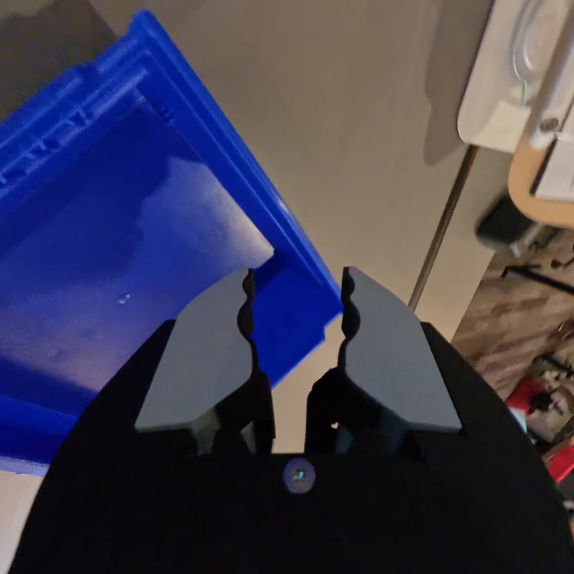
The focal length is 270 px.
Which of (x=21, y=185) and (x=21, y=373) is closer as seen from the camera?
(x=21, y=185)

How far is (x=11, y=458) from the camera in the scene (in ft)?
0.73

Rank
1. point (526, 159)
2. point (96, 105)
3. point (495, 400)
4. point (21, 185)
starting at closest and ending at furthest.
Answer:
1. point (495, 400)
2. point (96, 105)
3. point (21, 185)
4. point (526, 159)

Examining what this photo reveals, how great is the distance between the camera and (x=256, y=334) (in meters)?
0.27

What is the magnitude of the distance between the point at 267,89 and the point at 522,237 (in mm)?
390

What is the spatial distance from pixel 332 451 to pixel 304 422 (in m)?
0.12

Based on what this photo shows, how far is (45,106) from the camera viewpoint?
4.26 inches

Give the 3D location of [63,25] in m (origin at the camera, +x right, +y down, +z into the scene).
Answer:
(-0.130, -0.153, 0.166)

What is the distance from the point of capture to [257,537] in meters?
0.04

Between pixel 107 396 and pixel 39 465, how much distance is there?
0.854 feet

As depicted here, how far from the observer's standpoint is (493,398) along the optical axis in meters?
0.07

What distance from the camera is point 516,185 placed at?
24.7cm

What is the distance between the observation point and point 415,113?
0.927 feet

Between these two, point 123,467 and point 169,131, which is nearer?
point 123,467

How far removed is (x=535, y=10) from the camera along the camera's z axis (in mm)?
273

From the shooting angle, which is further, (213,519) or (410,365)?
(410,365)

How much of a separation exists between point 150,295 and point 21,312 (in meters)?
0.09

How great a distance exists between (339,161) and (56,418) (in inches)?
14.70

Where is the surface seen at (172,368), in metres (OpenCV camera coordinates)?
(-0.031, 0.023, 0.076)

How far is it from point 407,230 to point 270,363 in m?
0.25

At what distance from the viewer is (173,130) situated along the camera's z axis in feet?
0.68

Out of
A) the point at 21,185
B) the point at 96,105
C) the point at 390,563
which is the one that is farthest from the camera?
the point at 21,185

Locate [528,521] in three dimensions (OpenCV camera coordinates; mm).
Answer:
(42, 41, 45)
